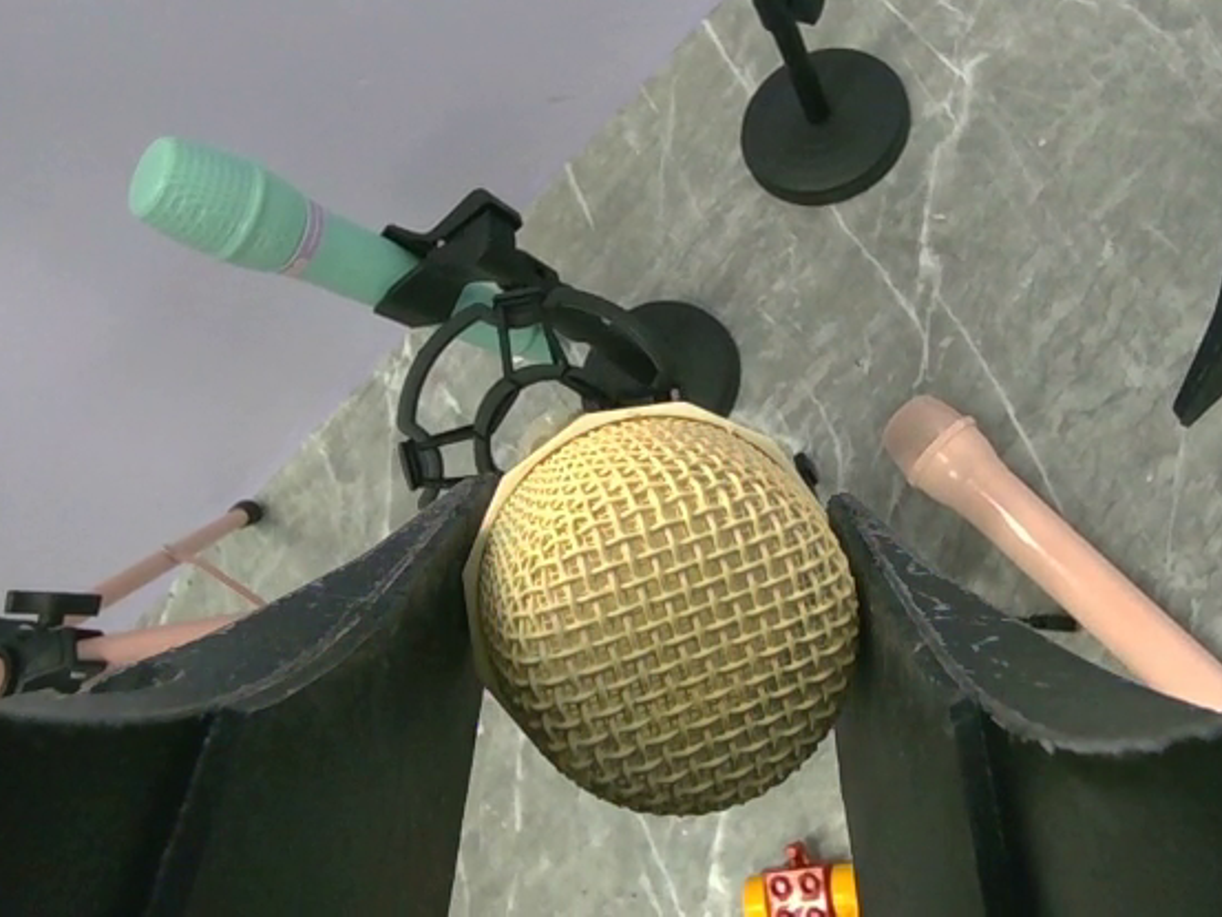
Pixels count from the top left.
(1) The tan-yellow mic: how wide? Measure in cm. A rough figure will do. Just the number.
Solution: 5
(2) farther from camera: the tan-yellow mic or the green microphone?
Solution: green microphone
